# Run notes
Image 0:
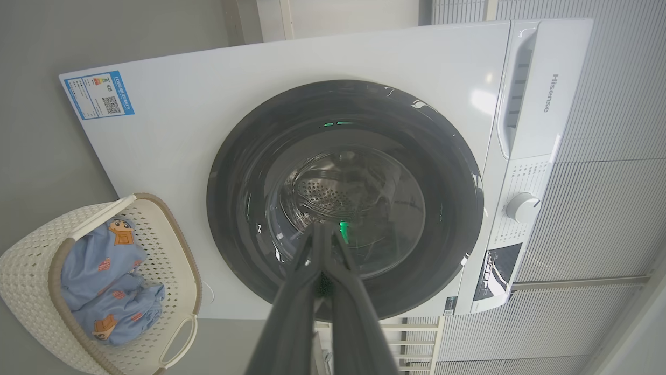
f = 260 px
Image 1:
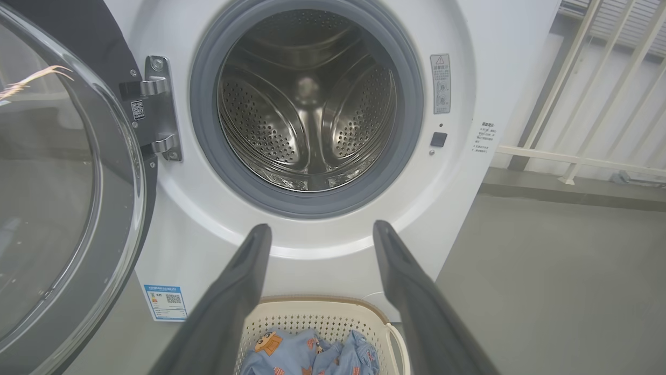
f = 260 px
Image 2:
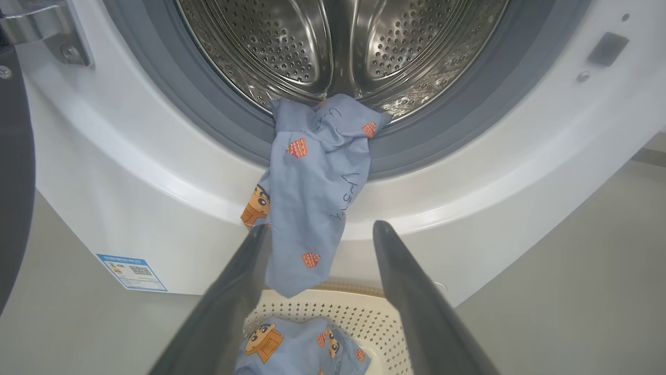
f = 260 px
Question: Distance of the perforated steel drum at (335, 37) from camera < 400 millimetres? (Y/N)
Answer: N

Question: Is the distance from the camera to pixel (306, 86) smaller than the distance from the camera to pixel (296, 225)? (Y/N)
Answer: N

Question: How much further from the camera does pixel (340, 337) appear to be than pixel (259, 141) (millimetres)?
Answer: 159 millimetres

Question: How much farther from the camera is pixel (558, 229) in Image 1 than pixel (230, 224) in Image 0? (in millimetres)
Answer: 691 millimetres

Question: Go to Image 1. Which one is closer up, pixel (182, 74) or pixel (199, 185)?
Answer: Pixel (182, 74)

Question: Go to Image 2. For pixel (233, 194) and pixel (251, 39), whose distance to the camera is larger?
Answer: Pixel (251, 39)

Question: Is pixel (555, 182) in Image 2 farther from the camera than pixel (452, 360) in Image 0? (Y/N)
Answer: N

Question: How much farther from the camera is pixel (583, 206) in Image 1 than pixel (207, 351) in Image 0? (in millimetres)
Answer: 632 millimetres

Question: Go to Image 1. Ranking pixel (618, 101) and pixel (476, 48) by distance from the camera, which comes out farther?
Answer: Pixel (618, 101)

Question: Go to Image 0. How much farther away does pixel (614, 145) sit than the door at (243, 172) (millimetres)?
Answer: 1009 millimetres

